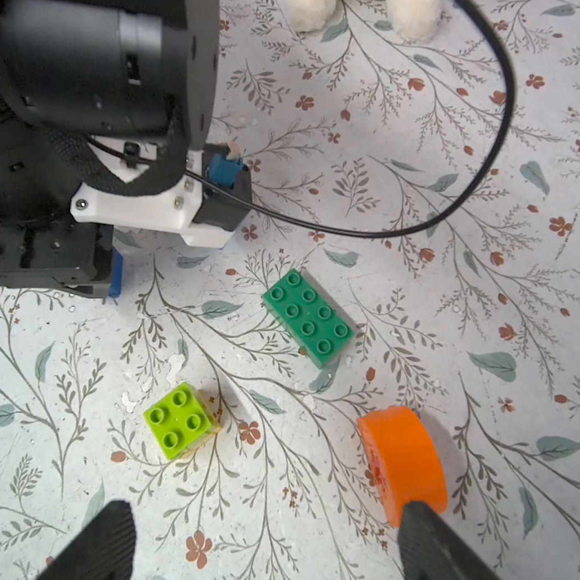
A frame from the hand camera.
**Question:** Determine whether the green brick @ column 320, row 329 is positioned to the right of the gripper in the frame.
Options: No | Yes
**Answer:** Yes

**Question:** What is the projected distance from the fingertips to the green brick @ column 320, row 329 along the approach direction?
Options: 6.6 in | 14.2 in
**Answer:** 6.6 in

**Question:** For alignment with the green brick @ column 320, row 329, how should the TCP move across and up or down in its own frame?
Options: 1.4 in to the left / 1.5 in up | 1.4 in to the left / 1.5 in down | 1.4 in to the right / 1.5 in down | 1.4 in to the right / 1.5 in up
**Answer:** 1.4 in to the right / 1.5 in down

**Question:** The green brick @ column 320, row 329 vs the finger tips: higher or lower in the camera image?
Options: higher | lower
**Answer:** higher

